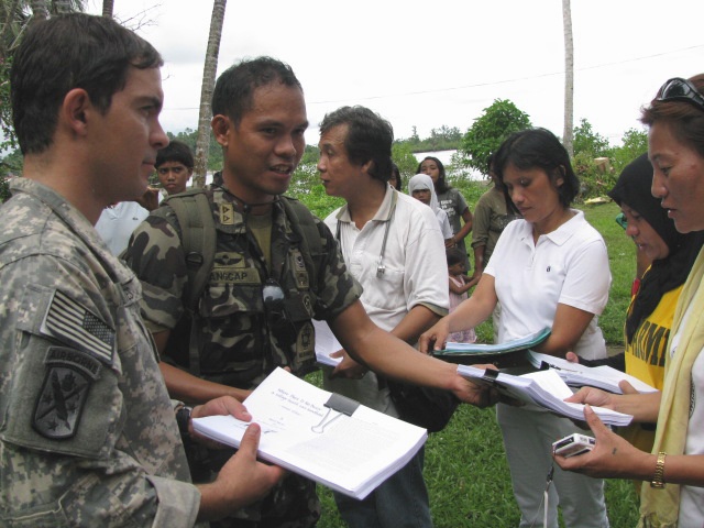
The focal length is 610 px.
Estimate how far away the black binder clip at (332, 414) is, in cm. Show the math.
Edge pixels: (346, 396), (319, 433)
Real size: about 12.6 cm
Apparent size = sqrt((346 - 319)^2 + (433 - 396)^2) = 46 px
Distance = focal length * real size / apparent size = 610 * 12.6 / 46 = 167.1 cm
